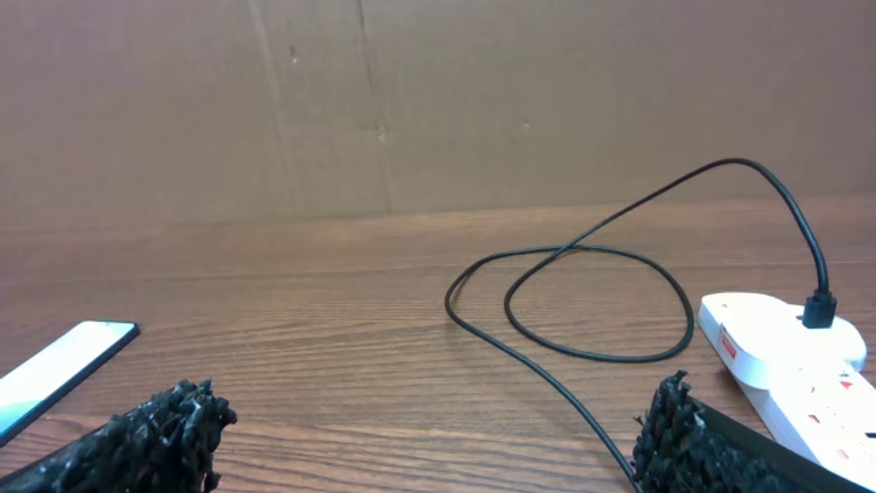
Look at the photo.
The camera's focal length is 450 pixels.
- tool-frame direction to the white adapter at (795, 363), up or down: down
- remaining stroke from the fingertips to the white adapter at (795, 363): 14.1 centimeters
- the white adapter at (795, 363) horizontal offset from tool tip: 21.7 centimeters to the right
